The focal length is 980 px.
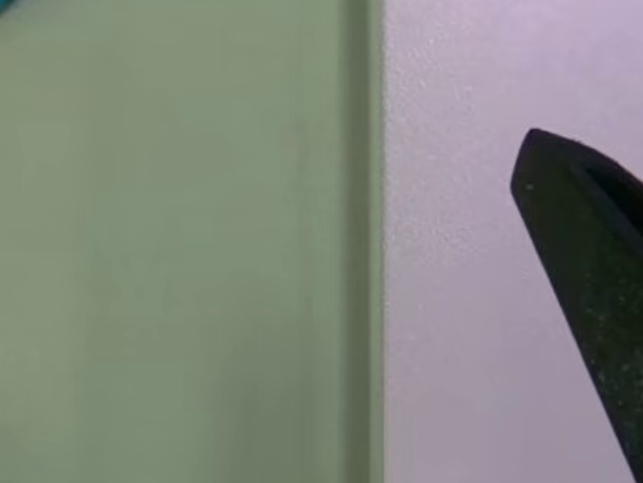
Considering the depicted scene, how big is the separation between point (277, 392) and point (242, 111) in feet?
0.220

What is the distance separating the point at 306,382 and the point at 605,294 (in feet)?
0.433

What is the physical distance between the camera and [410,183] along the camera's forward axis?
0.780 feet

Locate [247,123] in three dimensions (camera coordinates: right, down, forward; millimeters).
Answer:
(-18, -28, 234)

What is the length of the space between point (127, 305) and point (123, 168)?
0.108ft

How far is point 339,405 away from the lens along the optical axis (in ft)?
0.778

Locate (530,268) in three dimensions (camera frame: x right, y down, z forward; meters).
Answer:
(0.045, 0.006, 0.239)

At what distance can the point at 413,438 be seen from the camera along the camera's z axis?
0.787 feet

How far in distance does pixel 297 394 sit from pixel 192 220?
0.048 metres

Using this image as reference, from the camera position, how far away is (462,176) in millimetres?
238

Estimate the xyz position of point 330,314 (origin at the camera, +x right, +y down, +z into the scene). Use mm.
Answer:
(1, 17, 236)

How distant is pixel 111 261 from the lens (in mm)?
233

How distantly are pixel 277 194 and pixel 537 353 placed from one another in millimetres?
68

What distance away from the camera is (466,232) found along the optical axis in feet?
0.783

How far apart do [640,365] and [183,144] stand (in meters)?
0.146

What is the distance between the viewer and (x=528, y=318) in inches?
9.44

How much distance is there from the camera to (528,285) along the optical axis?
0.240m

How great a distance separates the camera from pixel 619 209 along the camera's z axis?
0.374 feet
